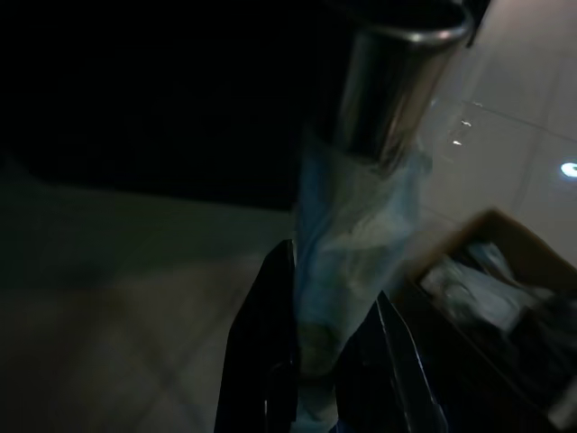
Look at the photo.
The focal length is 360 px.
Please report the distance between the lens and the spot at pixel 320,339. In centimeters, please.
6.4 centimeters.

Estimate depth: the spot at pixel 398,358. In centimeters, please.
6.5 centimeters.

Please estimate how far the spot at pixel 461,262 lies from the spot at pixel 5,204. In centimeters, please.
115.6 centimeters.

